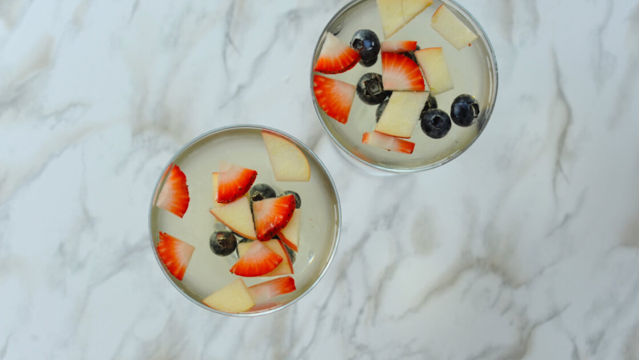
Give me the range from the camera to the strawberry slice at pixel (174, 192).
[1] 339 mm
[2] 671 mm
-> [1] 339 mm
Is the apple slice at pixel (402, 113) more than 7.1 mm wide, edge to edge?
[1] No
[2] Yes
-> [2] Yes
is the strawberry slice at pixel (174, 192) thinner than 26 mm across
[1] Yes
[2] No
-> [1] Yes
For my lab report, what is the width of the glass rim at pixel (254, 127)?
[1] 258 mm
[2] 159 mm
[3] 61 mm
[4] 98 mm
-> [4] 98 mm
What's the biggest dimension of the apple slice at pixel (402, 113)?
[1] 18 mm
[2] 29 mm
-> [2] 29 mm
